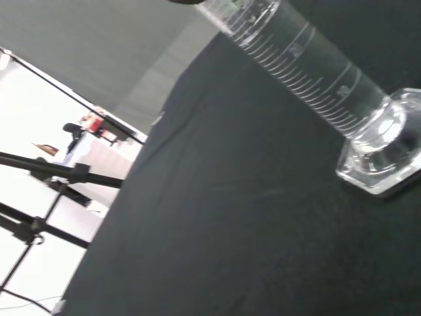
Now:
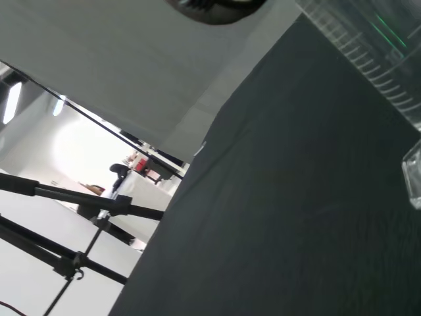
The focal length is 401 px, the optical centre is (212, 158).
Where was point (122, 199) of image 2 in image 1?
[81, 168]
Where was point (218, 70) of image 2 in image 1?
[176, 34]
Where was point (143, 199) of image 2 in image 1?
[100, 162]
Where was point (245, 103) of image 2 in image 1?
[202, 75]
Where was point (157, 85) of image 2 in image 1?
[113, 47]
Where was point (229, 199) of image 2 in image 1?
[186, 173]
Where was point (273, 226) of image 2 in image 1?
[224, 202]
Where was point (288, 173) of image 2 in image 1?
[239, 154]
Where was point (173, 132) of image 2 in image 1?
[130, 96]
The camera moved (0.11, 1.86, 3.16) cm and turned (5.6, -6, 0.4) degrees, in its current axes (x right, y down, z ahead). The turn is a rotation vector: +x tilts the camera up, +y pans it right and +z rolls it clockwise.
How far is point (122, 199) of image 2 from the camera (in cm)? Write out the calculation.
Match in image 1: (81, 168)
Lens distortion: small
Without the rotation = (81, 168) rotated by (-5.6, 6, -0.4) degrees = (126, 207)
Disparity in y = 207 − 199 = 8 px, too small to triangulate
Depth ≈ 76.1 cm
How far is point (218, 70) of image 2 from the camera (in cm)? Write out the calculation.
Match in image 1: (176, 34)
Lens distortion: small
Without the rotation = (176, 34) rotated by (-5.6, 6, -0.4) degrees = (218, 76)
Disparity in y = 76 − 70 = 6 px, too small to triangulate
Depth ≈ 142.9 cm
